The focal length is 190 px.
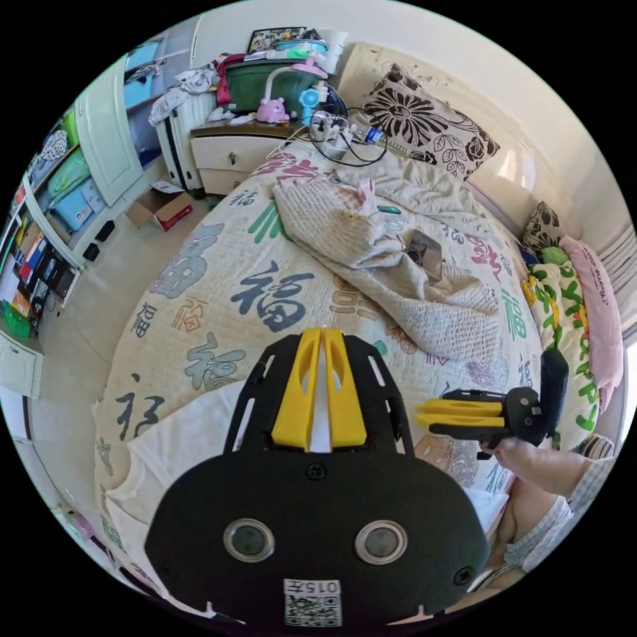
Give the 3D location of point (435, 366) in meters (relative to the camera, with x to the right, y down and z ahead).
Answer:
(0.220, 0.081, 0.315)

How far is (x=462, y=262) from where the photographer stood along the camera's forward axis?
0.466 m

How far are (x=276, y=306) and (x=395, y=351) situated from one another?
0.725ft

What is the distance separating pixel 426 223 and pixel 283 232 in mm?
466

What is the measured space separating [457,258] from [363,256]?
0.401 m

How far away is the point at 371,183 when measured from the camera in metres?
0.371

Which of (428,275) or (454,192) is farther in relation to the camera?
(454,192)

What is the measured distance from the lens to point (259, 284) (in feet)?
1.018

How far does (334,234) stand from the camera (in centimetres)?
33.2

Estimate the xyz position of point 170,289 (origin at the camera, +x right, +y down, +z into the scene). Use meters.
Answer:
(-0.286, -0.066, 0.279)

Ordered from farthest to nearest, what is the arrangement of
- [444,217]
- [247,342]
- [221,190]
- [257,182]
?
[221,190] > [444,217] > [257,182] > [247,342]

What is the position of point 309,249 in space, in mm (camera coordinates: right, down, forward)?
(-24, -147, 348)

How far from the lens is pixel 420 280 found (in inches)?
12.06

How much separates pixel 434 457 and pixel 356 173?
2.560ft

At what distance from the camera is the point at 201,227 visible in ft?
1.103

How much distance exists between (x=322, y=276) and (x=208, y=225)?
28.9 centimetres

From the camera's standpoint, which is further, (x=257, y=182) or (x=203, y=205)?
(x=203, y=205)

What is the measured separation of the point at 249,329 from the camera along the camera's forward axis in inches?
10.96

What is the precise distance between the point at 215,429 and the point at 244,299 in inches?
8.21

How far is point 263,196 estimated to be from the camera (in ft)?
1.266

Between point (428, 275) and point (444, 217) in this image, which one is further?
point (444, 217)

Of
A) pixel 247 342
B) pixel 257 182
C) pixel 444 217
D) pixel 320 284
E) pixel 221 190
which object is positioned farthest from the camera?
pixel 221 190

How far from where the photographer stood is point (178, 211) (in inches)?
33.84
